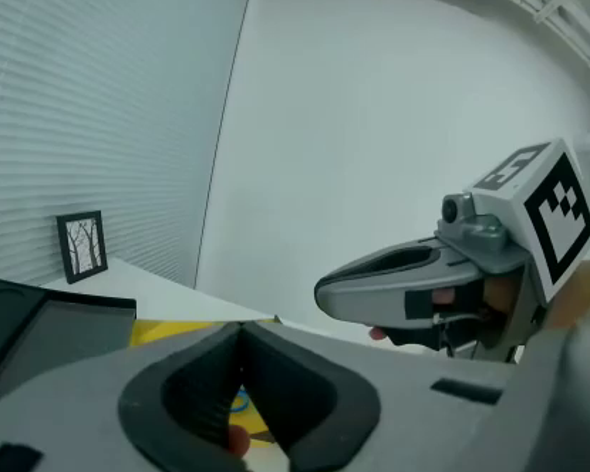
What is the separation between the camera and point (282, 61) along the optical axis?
0.915m

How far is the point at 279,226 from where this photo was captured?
1.087 m

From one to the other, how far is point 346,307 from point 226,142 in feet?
3.492

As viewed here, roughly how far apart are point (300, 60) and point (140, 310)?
1251mm

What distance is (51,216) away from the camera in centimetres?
27.0

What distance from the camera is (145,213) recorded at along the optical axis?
60.1 cm

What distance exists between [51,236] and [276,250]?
93.9 cm

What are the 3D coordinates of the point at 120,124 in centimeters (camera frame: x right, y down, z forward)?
(-44.1, -29.5, 39.2)

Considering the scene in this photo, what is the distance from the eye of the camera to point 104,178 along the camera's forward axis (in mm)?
395

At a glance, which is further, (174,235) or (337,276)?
(174,235)

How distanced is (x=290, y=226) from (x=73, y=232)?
35.51 inches

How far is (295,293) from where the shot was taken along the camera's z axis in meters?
1.164

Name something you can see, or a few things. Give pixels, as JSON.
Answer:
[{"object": "box", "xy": [165, 333]}]

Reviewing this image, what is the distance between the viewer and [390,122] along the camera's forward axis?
1001 mm

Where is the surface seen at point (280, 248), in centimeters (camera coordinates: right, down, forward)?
(-7.1, 6.3, 111.0)

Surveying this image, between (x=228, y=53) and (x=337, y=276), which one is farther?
(x=228, y=53)

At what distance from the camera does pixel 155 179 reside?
1.989 ft
